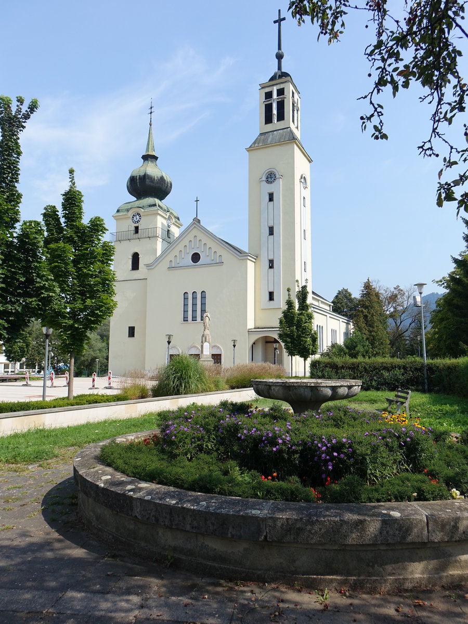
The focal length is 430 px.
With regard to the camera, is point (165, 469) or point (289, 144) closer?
point (165, 469)

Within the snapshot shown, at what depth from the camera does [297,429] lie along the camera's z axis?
4895 millimetres

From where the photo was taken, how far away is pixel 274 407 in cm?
612

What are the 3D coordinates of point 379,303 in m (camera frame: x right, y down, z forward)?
(18.69, -1.10, 54.72)

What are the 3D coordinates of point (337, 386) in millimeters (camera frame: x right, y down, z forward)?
(1495, 1068, 6156)

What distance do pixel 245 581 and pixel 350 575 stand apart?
0.78 m

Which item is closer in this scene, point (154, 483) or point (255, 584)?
point (255, 584)

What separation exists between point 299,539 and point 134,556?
150 cm

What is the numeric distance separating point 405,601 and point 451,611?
284 millimetres

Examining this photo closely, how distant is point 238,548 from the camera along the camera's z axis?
10.6ft

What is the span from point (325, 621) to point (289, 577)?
48 centimetres

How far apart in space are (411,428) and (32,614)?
3.96 metres

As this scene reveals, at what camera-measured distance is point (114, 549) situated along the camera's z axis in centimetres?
380

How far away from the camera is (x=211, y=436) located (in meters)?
5.50

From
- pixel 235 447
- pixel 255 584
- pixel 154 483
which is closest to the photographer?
pixel 255 584

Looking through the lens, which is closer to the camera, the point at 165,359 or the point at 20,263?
the point at 20,263

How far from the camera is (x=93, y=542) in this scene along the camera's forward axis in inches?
156

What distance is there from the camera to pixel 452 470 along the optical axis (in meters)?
4.30

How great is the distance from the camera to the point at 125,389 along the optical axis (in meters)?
15.2

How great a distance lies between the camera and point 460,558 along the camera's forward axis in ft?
10.6

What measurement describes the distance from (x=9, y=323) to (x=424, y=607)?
9711 millimetres

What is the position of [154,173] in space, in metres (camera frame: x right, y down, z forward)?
(-9.50, -16.50, 50.84)

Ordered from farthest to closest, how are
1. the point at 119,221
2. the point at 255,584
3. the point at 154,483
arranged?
1. the point at 119,221
2. the point at 154,483
3. the point at 255,584
